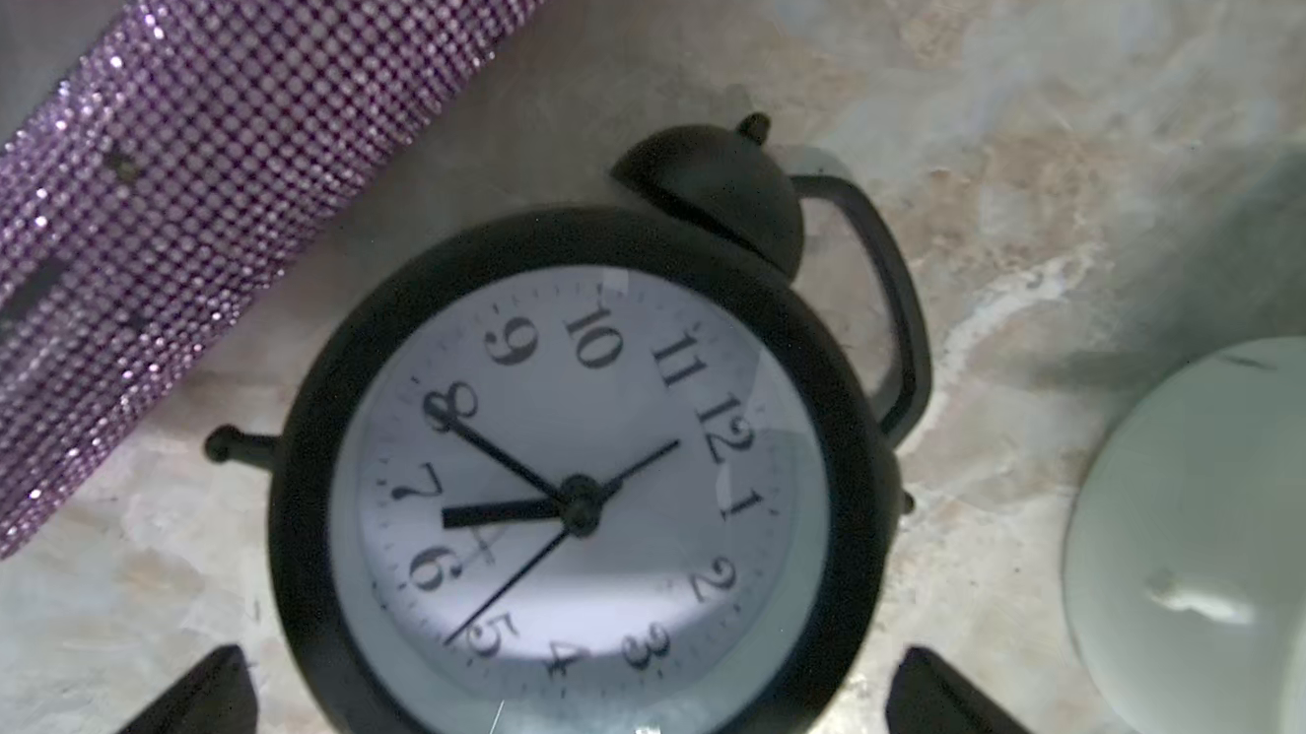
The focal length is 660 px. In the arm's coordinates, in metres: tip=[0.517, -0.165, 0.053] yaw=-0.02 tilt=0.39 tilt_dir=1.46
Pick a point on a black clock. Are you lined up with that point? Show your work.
Black clock: pixel (580, 497)
Going straight down, the gripper lands at: (570, 649)
Offset right in the image ≈ 0.002 m
Offset up in the image ≈ 0.022 m
Image right, in the arm's axes = (cos(yaw), sin(yaw)) = (cos(-0.02), sin(-0.02)) = (1.000, -0.020)
Image up, in the arm's axes = (-sin(yaw), cos(yaw)) = (0.020, 1.000)
Move = offset right · image right + offset up · image up = 0.002 · (1.000, -0.020) + 0.022 · (0.020, 1.000) = (0.002, 0.022) m
Target = tip + move = (0.517, -0.165) + (0.002, 0.022) = (0.519, -0.143) m
Distance to move = √(0.002² + 0.022²) = 0.022 m
Lined up (within 0.02 m)? 0.022 ≥ 0.02, so no
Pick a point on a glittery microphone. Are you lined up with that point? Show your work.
Glittery microphone: pixel (271, 100)
Going straight down, the gripper lands at: (570, 649)
Offset right in the image ≈ -0.042 m
Offset up in the image ≈ 0.076 m
Image right, in the arm's axes = (cos(yaw), sin(yaw)) = (cos(-0.02), sin(-0.02)) = (1.000, -0.020)
Image up, in the arm's axes = (-sin(yaw), cos(yaw)) = (0.020, 1.000)
Move = offset right · image right + offset up · image up = -0.042 · (1.000, -0.020) + 0.076 · (0.020, 1.000) = (-0.040, 0.077) m
Target = tip + move = (0.517, -0.165) + (-0.040, 0.077) = (0.477, -0.088) m
Distance to move = √((-0.040)² + 0.077²) = 0.087 m
Lined up (within 0.02 m)? 0.087 ≥ 0.02, so no
